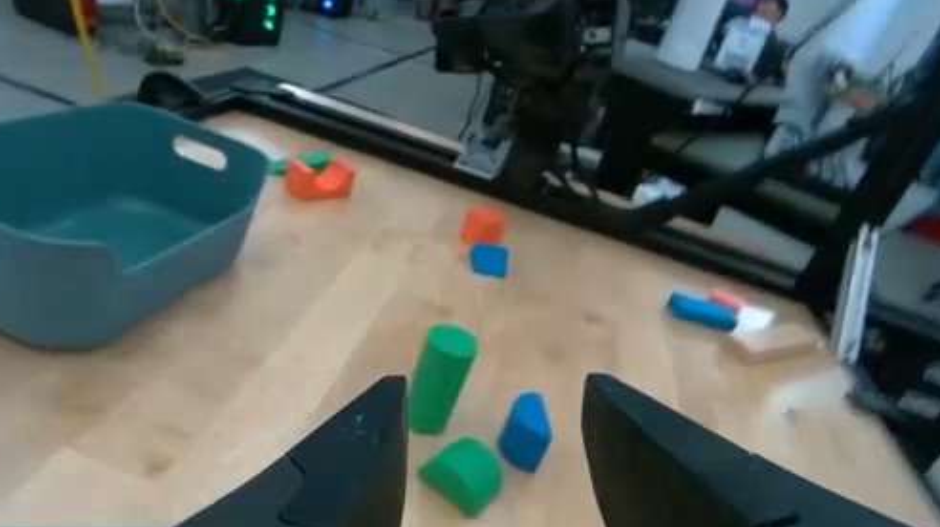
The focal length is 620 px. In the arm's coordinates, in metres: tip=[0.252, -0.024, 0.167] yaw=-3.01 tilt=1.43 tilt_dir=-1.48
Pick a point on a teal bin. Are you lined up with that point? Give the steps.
Teal bin: at (65, 222)
Going straight down, the gripper lands: below the picture
Gap right in the picture ≈ -0.235 m
Gap up in the picture ≈ 0.324 m
Picture right, in the arm's axes = (cos(yaw), sin(yaw)) = (cos(-3.01), sin(-3.01)) = (-0.991, -0.131)
Picture up, in the arm's axes = (-sin(yaw), cos(yaw)) = (0.131, -0.991)
Move = gap right * picture right + gap up * picture up = -0.235 * (-0.991, -0.131) + 0.324 * (0.131, -0.991) = (0.275, -0.290) m
New position = tip + move = (0.252, -0.024) + (0.275, -0.290) = (0.527, -0.314) m
Length of the move = sqrt(0.275^2 + (-0.290)^2) = 0.400 m
Lined up (within 0.02 m)? 0.400 >= 0.02, so no
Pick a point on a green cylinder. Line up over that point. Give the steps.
Green cylinder: at (451, 346)
Going straight down, the gripper lands: below the picture
Gap right in the picture ≈ 0.032 m
Gap up in the picture ≈ 0.198 m
Picture right, in the arm's axes = (cos(yaw), sin(yaw)) = (cos(-3.01), sin(-3.01)) = (-0.991, -0.131)
Picture up, in the arm's axes = (-sin(yaw), cos(yaw)) = (0.131, -0.991)
Move = gap right * picture right + gap up * picture up = 0.032 * (-0.991, -0.131) + 0.198 * (0.131, -0.991) = (-0.006, -0.200) m
New position = tip + move = (0.252, -0.024) + (-0.006, -0.200) = (0.246, -0.224) m
Length of the move = sqrt((-0.006)^2 + (-0.200)^2) = 0.200 m
Already lined up (within 0.02 m)? 0.200 >= 0.02, so no
